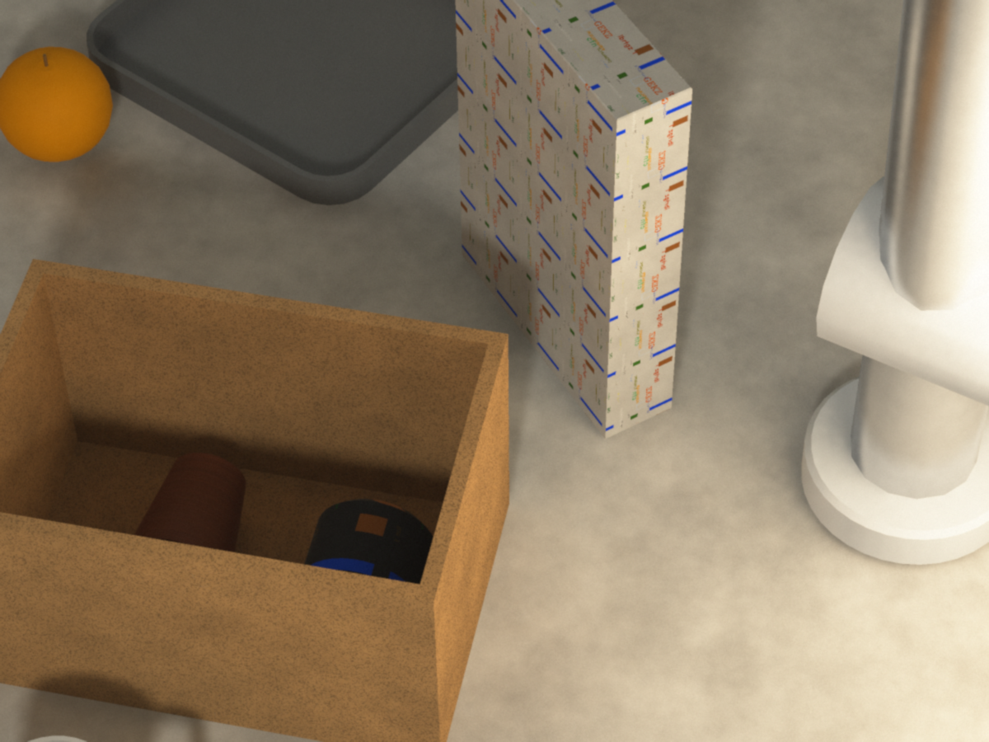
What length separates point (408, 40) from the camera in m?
2.047

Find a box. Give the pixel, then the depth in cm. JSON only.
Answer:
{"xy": [577, 192], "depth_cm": 167.6}

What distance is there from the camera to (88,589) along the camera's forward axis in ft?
5.202

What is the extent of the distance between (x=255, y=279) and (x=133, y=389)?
0.594 ft

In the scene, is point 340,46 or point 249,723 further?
point 340,46

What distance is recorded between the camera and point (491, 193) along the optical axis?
5.939ft

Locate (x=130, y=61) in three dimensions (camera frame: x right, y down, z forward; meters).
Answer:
(-0.271, -0.231, 2.036)

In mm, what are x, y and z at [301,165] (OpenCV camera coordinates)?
(-139, -148, 1966)

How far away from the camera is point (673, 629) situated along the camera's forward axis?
5.612 ft

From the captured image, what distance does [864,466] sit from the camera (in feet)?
5.691

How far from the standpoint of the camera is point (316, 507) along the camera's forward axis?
1.770 meters

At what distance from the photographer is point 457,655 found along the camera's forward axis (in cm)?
164.8

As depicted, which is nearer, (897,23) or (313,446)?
(313,446)

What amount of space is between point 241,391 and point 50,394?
12.2 centimetres

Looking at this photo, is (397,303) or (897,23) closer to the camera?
(397,303)

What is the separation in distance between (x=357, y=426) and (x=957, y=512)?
15.08 inches

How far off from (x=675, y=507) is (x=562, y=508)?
0.240 feet

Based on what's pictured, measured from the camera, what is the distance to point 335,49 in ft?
6.701
